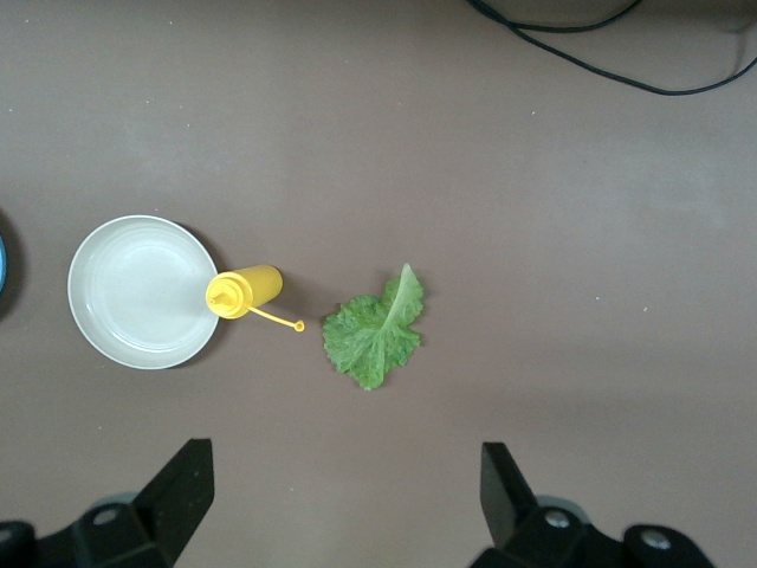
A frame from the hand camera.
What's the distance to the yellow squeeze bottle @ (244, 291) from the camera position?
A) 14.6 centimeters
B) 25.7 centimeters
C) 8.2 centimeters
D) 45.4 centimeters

D) 45.4 centimeters

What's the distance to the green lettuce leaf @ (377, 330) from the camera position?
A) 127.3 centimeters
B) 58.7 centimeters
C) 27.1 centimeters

B) 58.7 centimeters

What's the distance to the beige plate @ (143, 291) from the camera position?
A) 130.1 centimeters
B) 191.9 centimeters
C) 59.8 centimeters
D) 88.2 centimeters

C) 59.8 centimeters

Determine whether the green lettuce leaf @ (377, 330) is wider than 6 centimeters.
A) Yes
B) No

A) Yes

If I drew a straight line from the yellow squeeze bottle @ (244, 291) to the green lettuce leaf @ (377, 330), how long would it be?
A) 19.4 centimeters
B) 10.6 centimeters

A) 19.4 centimeters

